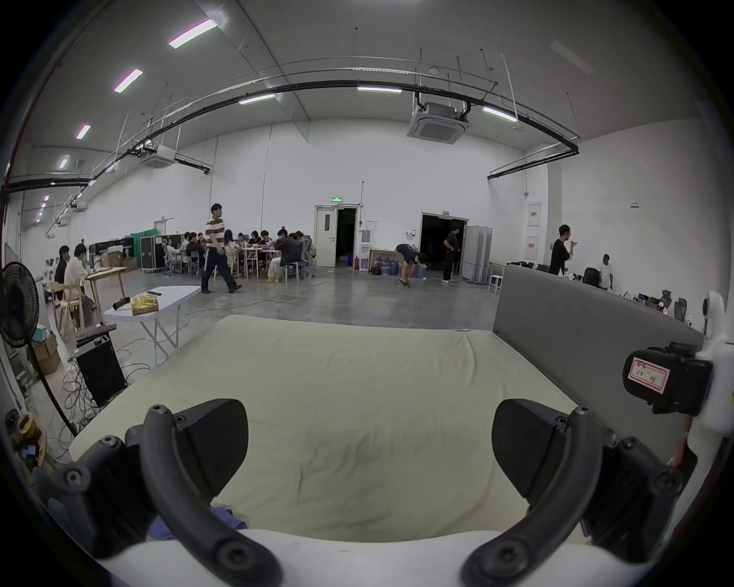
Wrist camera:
Is distance camera to pixel x=271, y=157 smaller than 3 m?
A) No
B) Yes
Answer: A) No
I'd like to know the distance between pixel x=312, y=185 and pixel x=271, y=157.
A) 5.11 m
B) 1.94 m
C) 3.15 m
D) 8.29 m
Answer: B) 1.94 m
Camera distance of pixel x=247, y=154?
A) 6.03 m
B) 13.17 m
Answer: A) 6.03 m
depth from camera for pixel x=340, y=378
A) 2.90 m
B) 1.60 m
C) 0.88 m
D) 0.48 m
Answer: C) 0.88 m
Which is closer to where the photo was taken from, pixel x=459, y=290 or pixel x=207, y=200?
A) pixel x=459, y=290
B) pixel x=207, y=200
Answer: A) pixel x=459, y=290
Pixel x=426, y=106 is how far from the camera?
A) 0.69 m
B) 1.37 m
C) 2.73 m
Answer: C) 2.73 m
Can you measure pixel x=207, y=200 to pixel x=459, y=290?
A) 9.32 m
B) 15.52 m
Answer: A) 9.32 m
the depth at pixel x=312, y=185?
A) 68.29 m
B) 14.14 m
C) 6.43 m
D) 31.07 m
Answer: C) 6.43 m
